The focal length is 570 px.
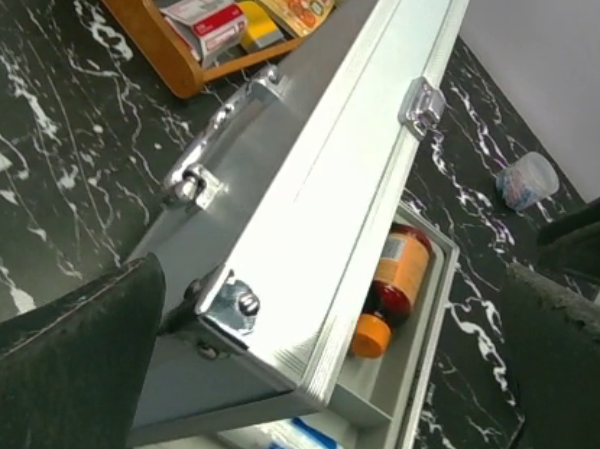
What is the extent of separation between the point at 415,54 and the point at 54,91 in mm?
323

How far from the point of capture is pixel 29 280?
15.20 inches

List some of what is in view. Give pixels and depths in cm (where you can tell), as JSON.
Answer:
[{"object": "orange bottle", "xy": [396, 279], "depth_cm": 38.8}, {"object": "lid", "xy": [317, 228]}]

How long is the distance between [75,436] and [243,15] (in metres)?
0.509

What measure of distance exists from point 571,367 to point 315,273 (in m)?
0.079

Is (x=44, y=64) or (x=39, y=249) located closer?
(x=39, y=249)

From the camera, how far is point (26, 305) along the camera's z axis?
37.9 cm

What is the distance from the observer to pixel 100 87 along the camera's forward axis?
479mm

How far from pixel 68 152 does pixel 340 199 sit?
322 mm

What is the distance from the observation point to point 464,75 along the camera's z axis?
0.797m

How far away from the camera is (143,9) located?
487mm

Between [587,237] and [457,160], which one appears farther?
[457,160]

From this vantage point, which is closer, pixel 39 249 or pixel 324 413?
pixel 324 413

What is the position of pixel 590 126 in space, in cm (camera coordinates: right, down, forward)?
(43.9, -14.8, 82.1)

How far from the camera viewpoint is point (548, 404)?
11.3 centimetres

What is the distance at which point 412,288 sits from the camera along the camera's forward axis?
0.394 m

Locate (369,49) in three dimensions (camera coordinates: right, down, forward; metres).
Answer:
(0.028, -0.071, 0.227)

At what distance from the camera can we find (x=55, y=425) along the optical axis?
0.322 feet
